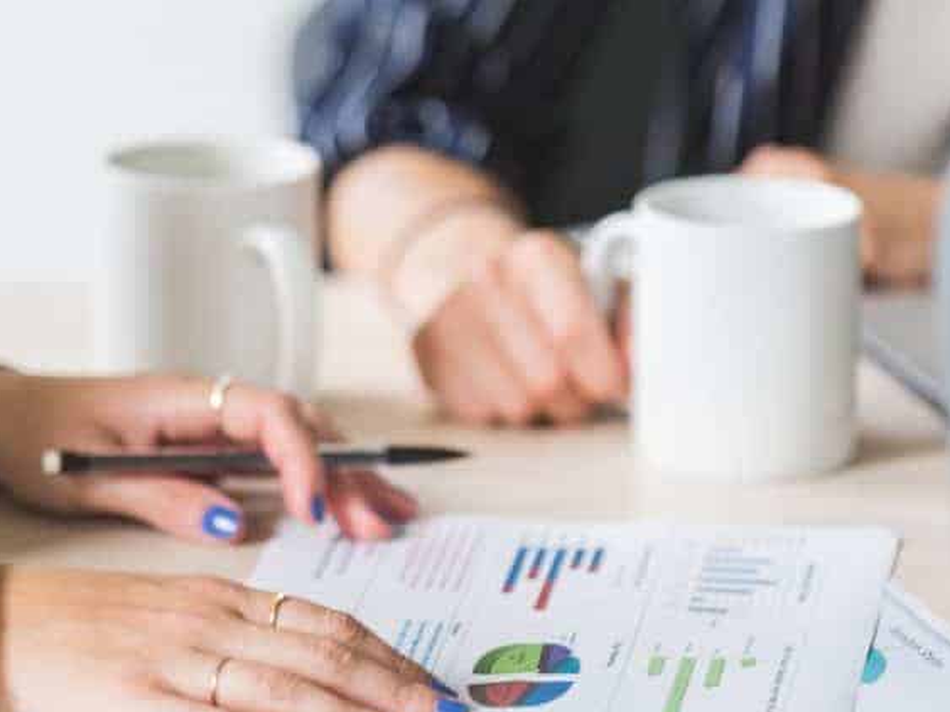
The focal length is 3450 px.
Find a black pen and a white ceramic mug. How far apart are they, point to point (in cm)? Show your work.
Black pen: at (237, 459), depth ~ 112.4 cm
White ceramic mug: at (738, 324), depth ~ 114.1 cm
Difference across the image ~ 17.1 cm
Depth difference = 114.1 - 112.4 = 1.7 cm
Distance = sqrt(difference across the image**2 + depth difference**2) = sqrt(17.1**2 + 1.7**2) = 17.2 cm
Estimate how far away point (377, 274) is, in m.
1.417
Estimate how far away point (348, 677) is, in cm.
95.9
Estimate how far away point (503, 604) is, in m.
1.034
